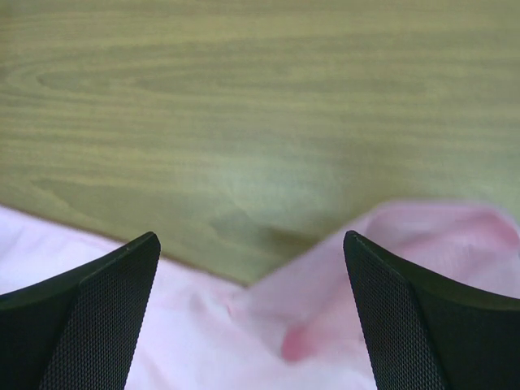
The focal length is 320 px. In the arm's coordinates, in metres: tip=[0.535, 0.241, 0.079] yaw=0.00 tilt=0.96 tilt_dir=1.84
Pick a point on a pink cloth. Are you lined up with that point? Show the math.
Pink cloth: pixel (286, 332)
Where the gripper would land if lowered vertically: (285, 230)
Offset right in the picture ≈ -0.002 m
Offset up in the picture ≈ -0.065 m
Picture right, in the arm's axes = (cos(yaw), sin(yaw)) = (cos(0.00), sin(0.00)) = (1.000, 0.000)
Picture up, in the arm's axes = (-sin(yaw), cos(yaw)) = (0.000, 1.000)
Move = offset right × picture right + offset up × picture up = -0.002 × (1.000, 0.000) + (-0.065) × (0.000, 1.000) = (-0.002, -0.065) m
Target = tip + move = (0.535, 0.241) + (-0.002, -0.065) = (0.533, 0.176) m
Length of the move = √((-0.002)² + (-0.065)²) = 0.065 m
Lined up (within 0.02 m)? 0.065 ≥ 0.02, so no
